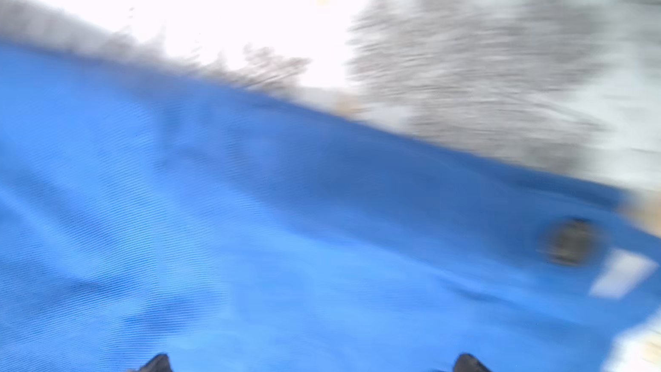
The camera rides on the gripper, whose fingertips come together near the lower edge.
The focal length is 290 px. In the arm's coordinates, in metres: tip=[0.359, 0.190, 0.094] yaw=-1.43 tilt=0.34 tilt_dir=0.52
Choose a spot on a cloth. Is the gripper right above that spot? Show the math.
Cloth: pixel (141, 213)
Where the gripper would land: (327, 297)
Offset right in the image ≈ -0.091 m
Offset up in the image ≈ 0.039 m
Image right, in the arm's axes = (cos(yaw), sin(yaw)) = (cos(-1.43), sin(-1.43)) = (0.140, -0.990)
Image up, in the arm's axes = (-sin(yaw), cos(yaw)) = (0.990, 0.140)
Move = offset right × image right + offset up × image up = -0.091 × (0.140, -0.990) + 0.039 × (0.990, 0.140) = (0.026, 0.096) m
Goal = tip + move = (0.359, 0.190) + (0.026, 0.096) = (0.385, 0.286) m
Length of the move = √(0.026² + 0.096²) = 0.099 m
Lined up (within 0.02 m)? 0.099 ≥ 0.02, so no
